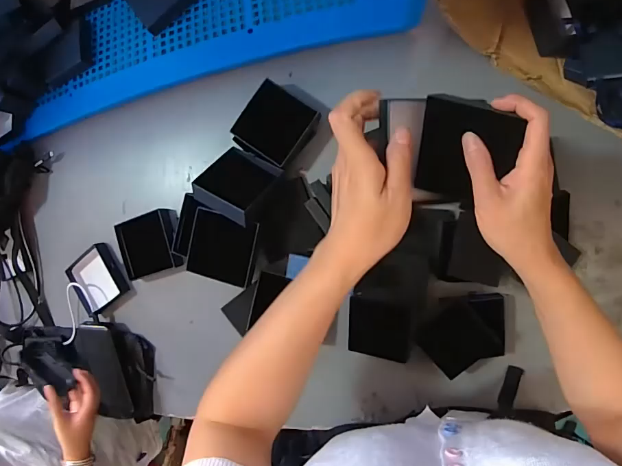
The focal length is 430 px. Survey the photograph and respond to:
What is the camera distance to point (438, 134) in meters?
0.324

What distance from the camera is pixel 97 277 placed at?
62.9cm

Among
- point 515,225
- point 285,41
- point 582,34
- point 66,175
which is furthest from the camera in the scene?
point 66,175

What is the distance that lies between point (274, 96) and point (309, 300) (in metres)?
0.307

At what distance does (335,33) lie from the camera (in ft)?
1.774

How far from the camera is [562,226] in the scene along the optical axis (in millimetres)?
514

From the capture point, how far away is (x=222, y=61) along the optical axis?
0.568 meters

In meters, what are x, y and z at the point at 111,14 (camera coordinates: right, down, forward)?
(-0.362, -0.357, 0.604)

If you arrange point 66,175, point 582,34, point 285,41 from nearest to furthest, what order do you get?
point 582,34
point 285,41
point 66,175

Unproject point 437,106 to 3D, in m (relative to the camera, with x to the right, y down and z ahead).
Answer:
(0.098, -0.099, 0.313)

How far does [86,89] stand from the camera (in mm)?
599

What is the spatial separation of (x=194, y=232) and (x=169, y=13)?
12.61 inches

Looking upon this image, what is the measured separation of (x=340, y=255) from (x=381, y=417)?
39.5 centimetres

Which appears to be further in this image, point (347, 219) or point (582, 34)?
point (582, 34)

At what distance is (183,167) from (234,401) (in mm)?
375

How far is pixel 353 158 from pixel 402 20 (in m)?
0.326

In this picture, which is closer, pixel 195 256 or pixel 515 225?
pixel 515 225

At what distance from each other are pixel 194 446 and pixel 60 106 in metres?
0.574

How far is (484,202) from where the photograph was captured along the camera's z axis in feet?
0.968

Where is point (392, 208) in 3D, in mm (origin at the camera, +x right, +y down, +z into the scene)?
(59, -18, 305)

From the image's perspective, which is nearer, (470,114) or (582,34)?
(470,114)

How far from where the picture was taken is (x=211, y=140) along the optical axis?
593 mm

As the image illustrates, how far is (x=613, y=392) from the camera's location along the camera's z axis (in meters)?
0.285
